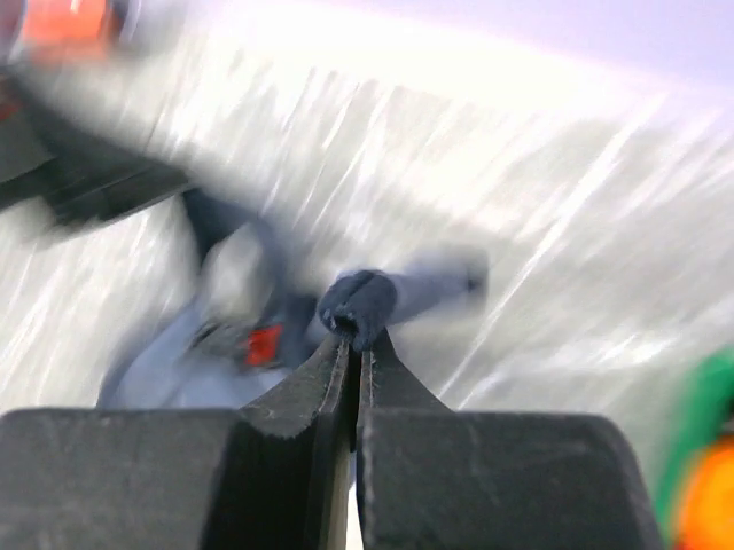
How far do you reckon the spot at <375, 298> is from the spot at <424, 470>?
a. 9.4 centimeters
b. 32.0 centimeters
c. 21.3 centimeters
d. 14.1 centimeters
a. 9.4 centimeters
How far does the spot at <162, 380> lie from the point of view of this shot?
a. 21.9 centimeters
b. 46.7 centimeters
b. 46.7 centimeters
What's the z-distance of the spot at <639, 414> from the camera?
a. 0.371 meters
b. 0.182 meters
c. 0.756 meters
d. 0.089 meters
a. 0.371 meters
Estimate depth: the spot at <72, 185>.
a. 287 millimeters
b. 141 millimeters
a. 287 millimeters
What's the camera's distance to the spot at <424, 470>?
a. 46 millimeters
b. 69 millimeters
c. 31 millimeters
c. 31 millimeters
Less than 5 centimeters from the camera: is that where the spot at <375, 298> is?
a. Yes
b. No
b. No
